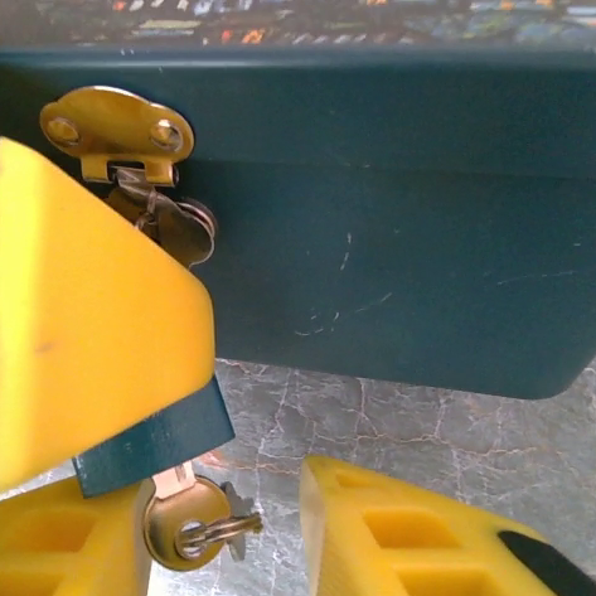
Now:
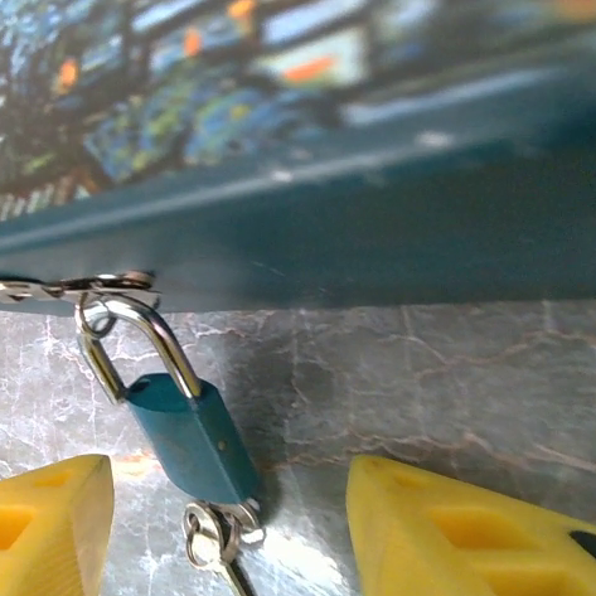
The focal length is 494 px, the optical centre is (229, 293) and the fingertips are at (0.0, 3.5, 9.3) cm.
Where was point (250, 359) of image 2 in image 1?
[247, 390]
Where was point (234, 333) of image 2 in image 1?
[240, 368]
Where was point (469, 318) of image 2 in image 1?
[397, 414]
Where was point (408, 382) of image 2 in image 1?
[353, 439]
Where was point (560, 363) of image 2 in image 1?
[435, 453]
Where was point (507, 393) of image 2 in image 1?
[404, 461]
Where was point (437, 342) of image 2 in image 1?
[377, 422]
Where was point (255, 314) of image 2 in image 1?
[261, 361]
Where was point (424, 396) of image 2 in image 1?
[359, 450]
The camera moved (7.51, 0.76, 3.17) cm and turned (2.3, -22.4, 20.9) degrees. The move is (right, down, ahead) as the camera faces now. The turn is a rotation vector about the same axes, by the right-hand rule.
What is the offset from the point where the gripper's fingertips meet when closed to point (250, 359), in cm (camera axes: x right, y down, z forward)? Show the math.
In image 1: (247, 390)
Lens distortion: small
Corrected for the turn = (247, 390) rotated by (-2.3, 22.4, -20.9) degrees = (494, 370)
Disparity in x = 494 - 250 = 244 px
Pixels from centre = 494 - 229 = 265 px
Depth = (focal length * move right - pixels from centre * move ahead) / disparity = (494 * 7.51 - 265 * 3.17) / 244 = (3709.94 - 840.05) / 244 = 2869.89 / 244 = 11.8 cm
Right of the camera = (x - centre x) * depth / focal length = (250 - 229) * 11.8 / 494 = 0.5 cm
Down from the camera = (y - centre y) * depth / focal length = (359 - 293) * 11.8 / 494 = 1.6 cm
From the fingertips = (right, down, depth) - fingertips = (0.5, 1.6, 11.8) - (0.0, 3.5, 9.3) = (0.5, -1.9, 2.5) cm
Is that point where the fingertips would close? no
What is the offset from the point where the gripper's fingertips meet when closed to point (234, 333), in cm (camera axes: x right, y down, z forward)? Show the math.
In image 1: (240, 368)
Lens distortion: small
Corrected for the turn = (240, 368) rotated by (-2.3, 22.4, -20.9) degrees = (476, 349)
Disparity in x = 476 - 234 = 242 px
Pixels from centre = 476 - 229 = 247 px
Depth = (focal length * move right - pixels from centre * move ahead) / disparity = (494 * 7.51 - 247 * 3.17) / 242 = (3709.94 - 782.99) / 242 = 2926.95 / 242 = 12.1 cm
Right of the camera = (x - centre x) * depth / focal length = (234 - 229) * 12.1 / 494 = 0.1 cm
Down from the camera = (y - centre y) * depth / focal length = (333 - 293) * 12.1 / 494 = 1.0 cm
From the fingertips = (right, down, depth) - fingertips = (0.1, 1.0, 12.1) - (0.0, 3.5, 9.3) = (0.1, -2.5, 2.8) cm
Is that point where the fingertips would close? no
